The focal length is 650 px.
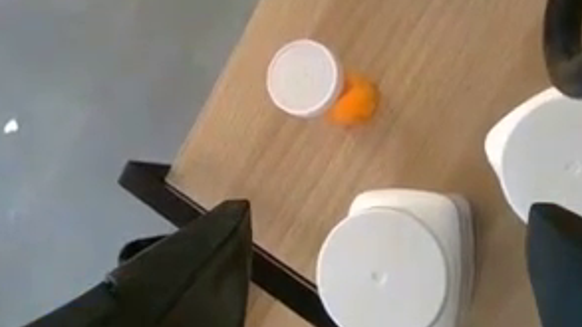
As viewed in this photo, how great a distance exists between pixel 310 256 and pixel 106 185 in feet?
4.340

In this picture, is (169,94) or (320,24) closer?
(320,24)

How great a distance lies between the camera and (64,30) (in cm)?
160.3

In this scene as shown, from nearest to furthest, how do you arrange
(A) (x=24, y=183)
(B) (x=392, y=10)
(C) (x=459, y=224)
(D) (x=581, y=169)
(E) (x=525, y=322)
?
(D) (x=581, y=169) → (C) (x=459, y=224) → (E) (x=525, y=322) → (B) (x=392, y=10) → (A) (x=24, y=183)

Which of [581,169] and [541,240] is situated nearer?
[541,240]

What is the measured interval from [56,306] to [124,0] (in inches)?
28.99

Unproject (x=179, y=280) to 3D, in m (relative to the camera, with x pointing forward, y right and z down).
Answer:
(0.077, -0.013, 0.013)

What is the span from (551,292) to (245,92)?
0.711 feet

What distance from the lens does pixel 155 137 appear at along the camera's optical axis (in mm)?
1483

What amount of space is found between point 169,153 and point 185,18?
0.307 meters

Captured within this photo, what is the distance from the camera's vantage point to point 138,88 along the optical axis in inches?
59.43

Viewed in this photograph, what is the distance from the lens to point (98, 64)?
61.30 inches

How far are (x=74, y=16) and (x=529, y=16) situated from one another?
1.513 meters

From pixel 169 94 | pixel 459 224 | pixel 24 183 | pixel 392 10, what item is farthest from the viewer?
pixel 24 183

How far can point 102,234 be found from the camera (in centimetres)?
153.2

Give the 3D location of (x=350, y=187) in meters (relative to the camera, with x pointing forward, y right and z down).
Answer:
(0.276, 0.026, 0.010)

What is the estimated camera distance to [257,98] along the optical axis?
0.294 meters

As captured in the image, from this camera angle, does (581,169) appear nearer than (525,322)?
Yes

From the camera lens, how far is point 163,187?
300 mm

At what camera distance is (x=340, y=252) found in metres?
0.189

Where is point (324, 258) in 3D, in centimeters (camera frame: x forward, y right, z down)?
(19.0, 1.0, 2.8)

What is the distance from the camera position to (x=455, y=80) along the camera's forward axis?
10.18 inches

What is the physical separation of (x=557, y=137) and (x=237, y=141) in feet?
0.530
